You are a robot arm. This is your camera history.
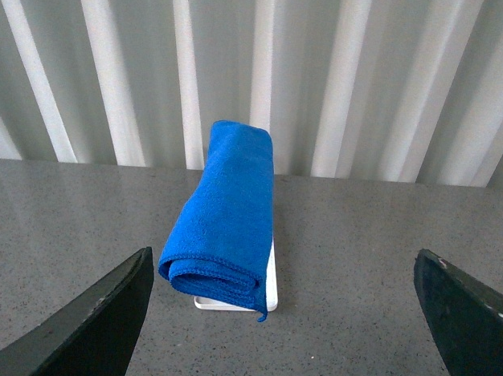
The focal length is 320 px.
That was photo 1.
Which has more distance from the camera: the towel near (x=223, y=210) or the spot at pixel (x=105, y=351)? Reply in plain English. Between the spot at pixel (x=105, y=351) and the towel near (x=223, y=210), the one lying at greater depth is the towel near (x=223, y=210).
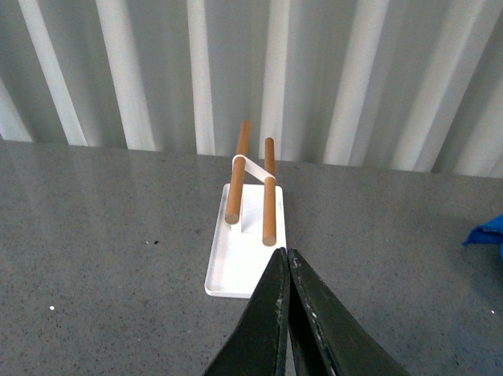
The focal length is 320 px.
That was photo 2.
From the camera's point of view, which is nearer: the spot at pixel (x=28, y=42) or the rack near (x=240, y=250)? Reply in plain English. The spot at pixel (x=28, y=42) and the rack near (x=240, y=250) differ in depth, and the closer of them is the rack near (x=240, y=250).
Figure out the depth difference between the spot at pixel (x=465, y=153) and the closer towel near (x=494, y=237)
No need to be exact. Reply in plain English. Measured from the camera, the spot at pixel (x=465, y=153) sits behind the towel near (x=494, y=237) by 21 cm.
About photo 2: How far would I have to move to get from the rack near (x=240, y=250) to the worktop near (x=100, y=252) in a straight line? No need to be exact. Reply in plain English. The distance of the rack near (x=240, y=250) from the worktop near (x=100, y=252) is about 20 cm.
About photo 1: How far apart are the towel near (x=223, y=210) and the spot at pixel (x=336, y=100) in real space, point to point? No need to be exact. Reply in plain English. As the crow flies, the towel near (x=223, y=210) to the spot at pixel (x=336, y=100) is 40 cm.
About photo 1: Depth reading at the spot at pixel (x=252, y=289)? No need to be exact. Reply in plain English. The spot at pixel (x=252, y=289) sits 29 cm from the camera.
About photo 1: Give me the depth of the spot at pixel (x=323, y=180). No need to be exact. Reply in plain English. The depth at the spot at pixel (x=323, y=180) is 71 cm.
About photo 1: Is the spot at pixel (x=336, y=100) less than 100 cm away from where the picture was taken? Yes.
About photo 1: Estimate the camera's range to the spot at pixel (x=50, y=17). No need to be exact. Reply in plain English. The depth of the spot at pixel (x=50, y=17) is 59 cm.
